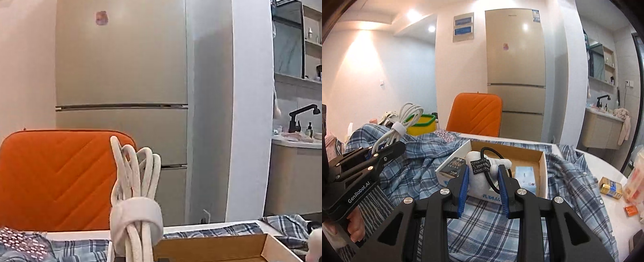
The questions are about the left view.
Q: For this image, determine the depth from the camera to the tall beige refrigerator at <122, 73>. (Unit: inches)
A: Around 43.3 in.
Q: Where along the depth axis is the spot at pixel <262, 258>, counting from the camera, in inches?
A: It's 15.6 in away.
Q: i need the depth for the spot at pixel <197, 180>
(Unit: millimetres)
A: 1684 mm.
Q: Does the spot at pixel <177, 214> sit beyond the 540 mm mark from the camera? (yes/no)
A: yes
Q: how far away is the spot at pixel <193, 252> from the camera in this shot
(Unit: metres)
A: I'd say 0.382 m.
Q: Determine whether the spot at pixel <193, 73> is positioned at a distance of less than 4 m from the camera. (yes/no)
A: yes
